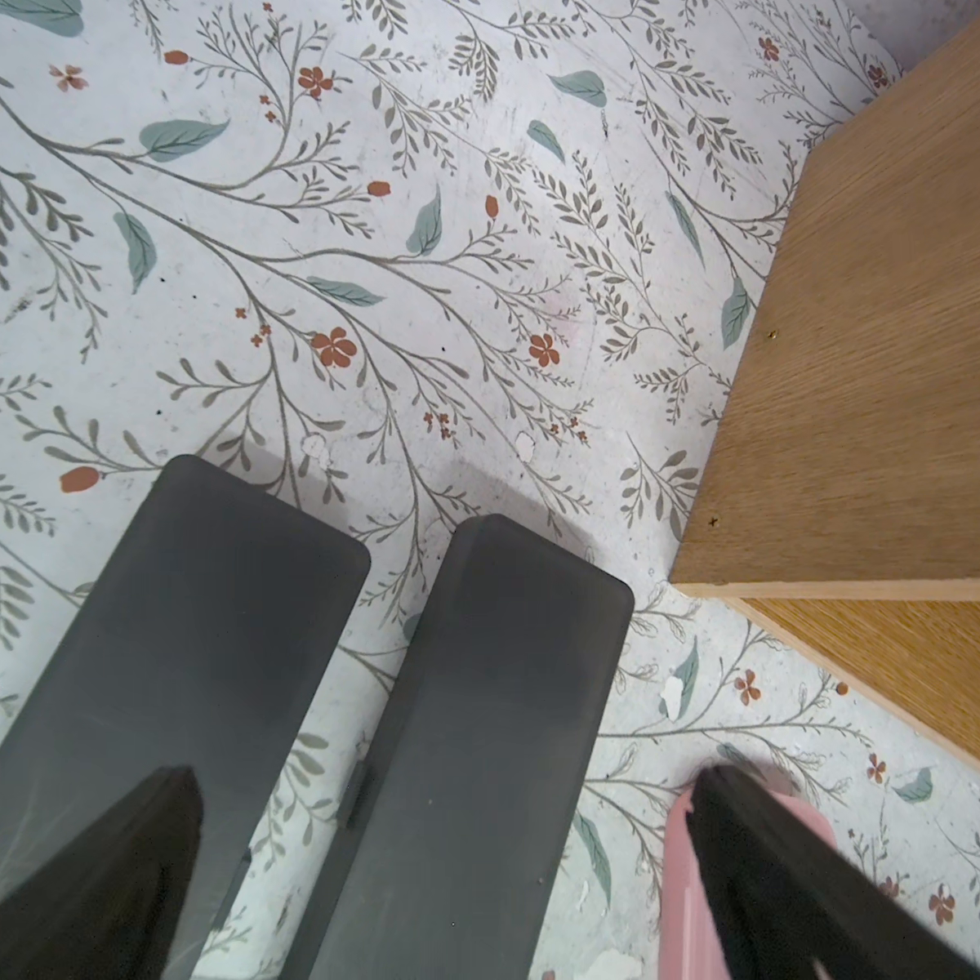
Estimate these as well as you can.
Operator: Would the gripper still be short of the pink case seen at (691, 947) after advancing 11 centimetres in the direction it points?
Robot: no
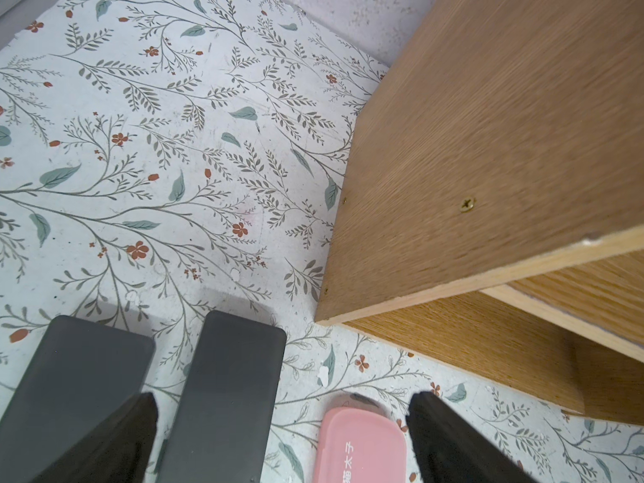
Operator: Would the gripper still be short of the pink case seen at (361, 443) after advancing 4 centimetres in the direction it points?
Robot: yes
